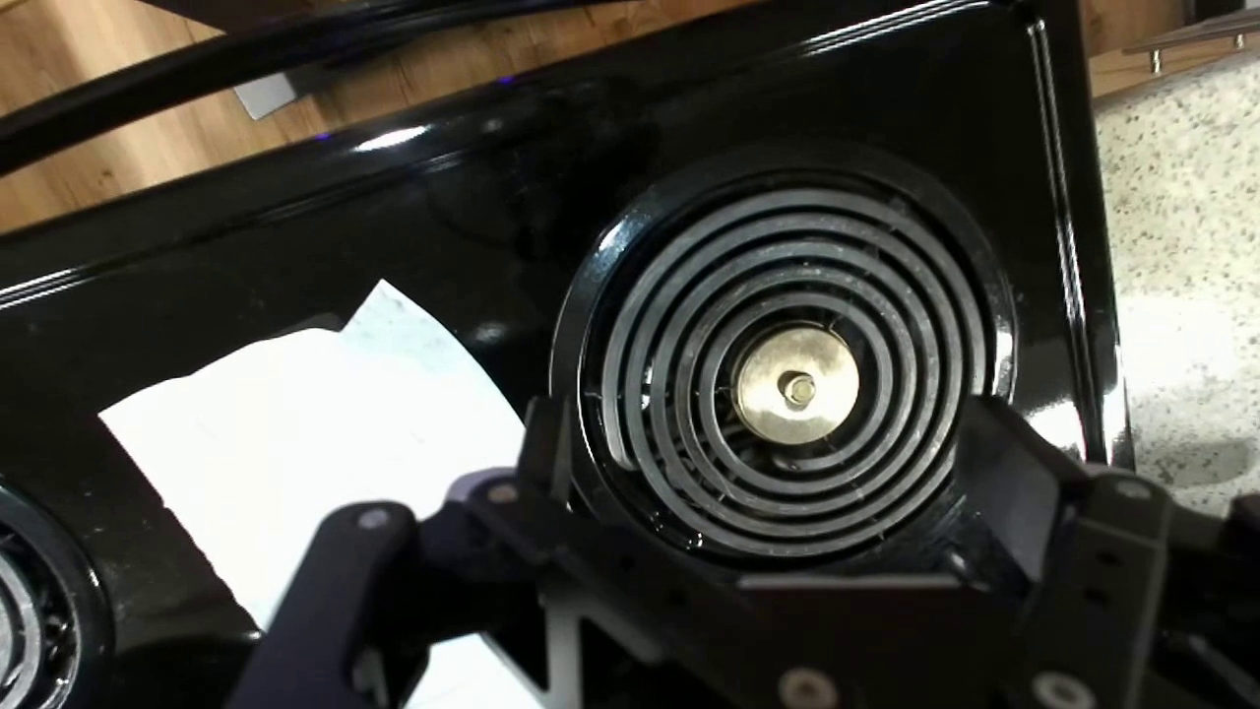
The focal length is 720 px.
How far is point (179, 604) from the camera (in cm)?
35.8
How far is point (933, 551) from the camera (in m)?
0.385
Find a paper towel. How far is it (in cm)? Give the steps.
Position in the image: (324, 434)
Edges: (180, 521), (456, 339)
Apparent size = √((456 − 180)² + (521 − 339)²) = 331 px
Real size ≈ 16.1 cm
Depth = focal length × real size ÷ apparent size = 720 × 16.1 ÷ 331 = 35.0 cm
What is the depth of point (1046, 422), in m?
0.377
